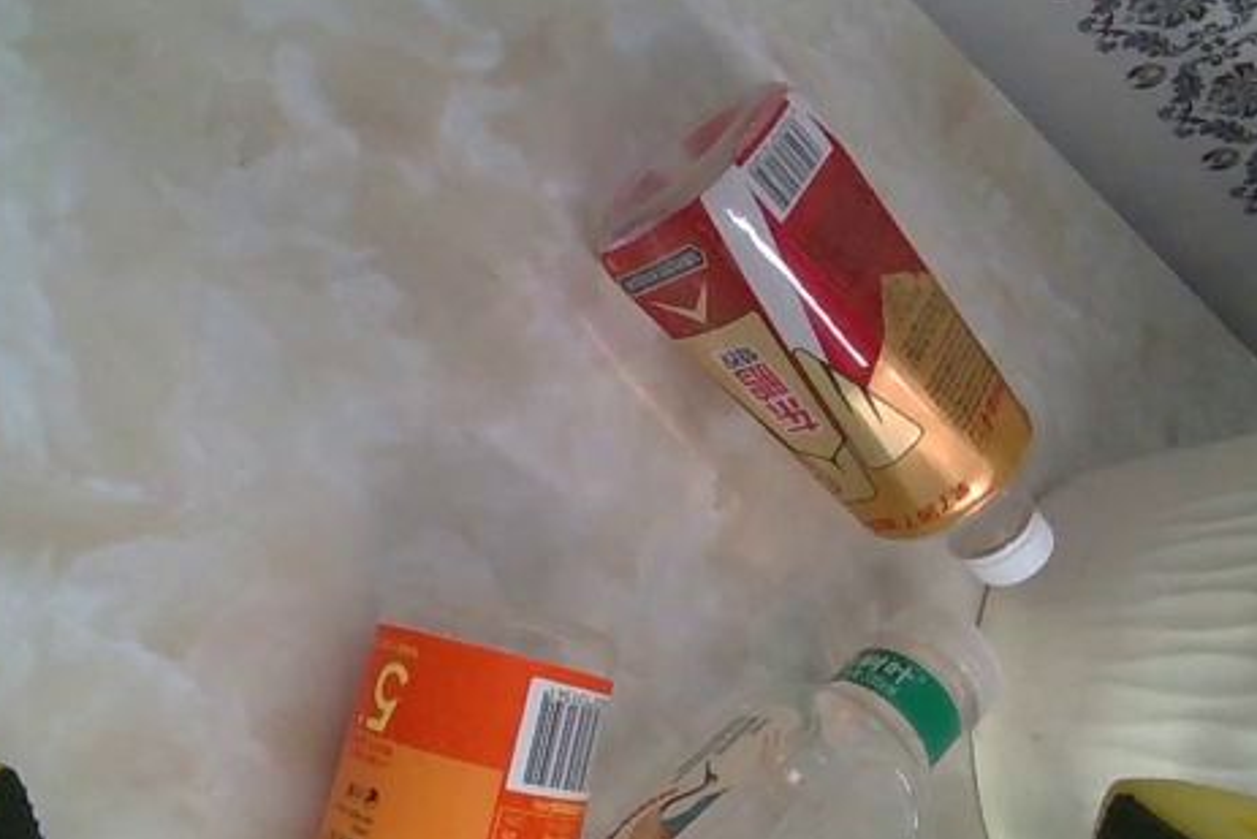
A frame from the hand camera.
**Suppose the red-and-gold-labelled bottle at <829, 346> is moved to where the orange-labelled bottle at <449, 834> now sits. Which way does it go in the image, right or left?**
Left

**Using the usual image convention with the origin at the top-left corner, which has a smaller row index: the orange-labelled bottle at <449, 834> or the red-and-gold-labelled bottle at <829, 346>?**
The red-and-gold-labelled bottle

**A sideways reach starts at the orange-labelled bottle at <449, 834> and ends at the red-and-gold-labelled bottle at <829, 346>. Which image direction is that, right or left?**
Right

